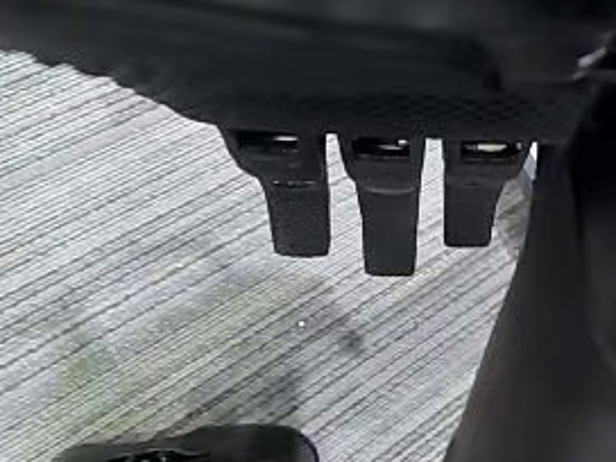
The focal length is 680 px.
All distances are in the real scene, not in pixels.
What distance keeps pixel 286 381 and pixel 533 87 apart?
0.602 m

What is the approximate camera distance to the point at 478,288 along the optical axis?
2.268 ft

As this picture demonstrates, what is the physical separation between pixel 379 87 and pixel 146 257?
59.6 cm

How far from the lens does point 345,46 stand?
0.068 metres

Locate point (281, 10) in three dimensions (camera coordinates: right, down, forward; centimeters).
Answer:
(-0.2, -1.9, 6.3)

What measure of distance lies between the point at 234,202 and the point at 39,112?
0.564 ft

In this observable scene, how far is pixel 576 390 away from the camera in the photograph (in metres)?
0.074

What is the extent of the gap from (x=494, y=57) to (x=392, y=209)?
0.097 meters

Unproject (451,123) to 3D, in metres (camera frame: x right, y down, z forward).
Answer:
(0.019, -0.014, 0.091)

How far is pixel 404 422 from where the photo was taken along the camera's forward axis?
2.184ft

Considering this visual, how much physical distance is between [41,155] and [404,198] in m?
0.558

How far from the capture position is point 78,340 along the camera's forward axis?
0.643 metres

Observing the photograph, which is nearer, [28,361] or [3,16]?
[3,16]

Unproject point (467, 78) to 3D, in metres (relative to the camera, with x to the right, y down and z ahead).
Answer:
(0.017, -0.017, 0.074)

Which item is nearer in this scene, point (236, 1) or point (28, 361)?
point (236, 1)

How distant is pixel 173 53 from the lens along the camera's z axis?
7.4 cm

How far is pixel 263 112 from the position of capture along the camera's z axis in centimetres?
9.2

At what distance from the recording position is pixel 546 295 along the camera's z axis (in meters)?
0.078

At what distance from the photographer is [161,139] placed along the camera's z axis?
2.201 ft

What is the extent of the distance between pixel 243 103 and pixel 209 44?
1.8 centimetres

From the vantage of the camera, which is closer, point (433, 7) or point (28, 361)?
point (433, 7)
